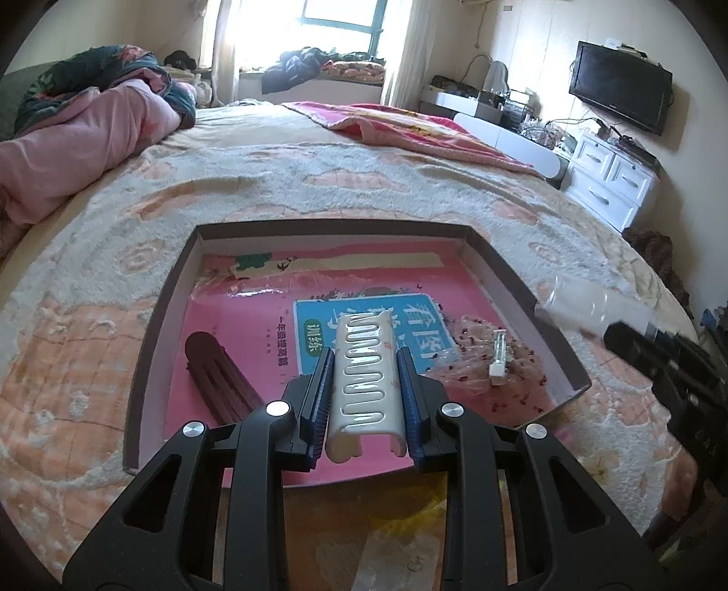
* **depth excess of pixel (453, 316) over pixel (272, 442) (cm):** 17.6
* **pixel (293, 457) camera distance (cm):** 6.5
* **3D dist pixel (377, 100) to pixel (453, 316) (cm):** 282.6
* **distance from camera to pixel (175, 237) (cm):** 27.8
* **pixel (377, 100) distance from lens (cm):** 233.0
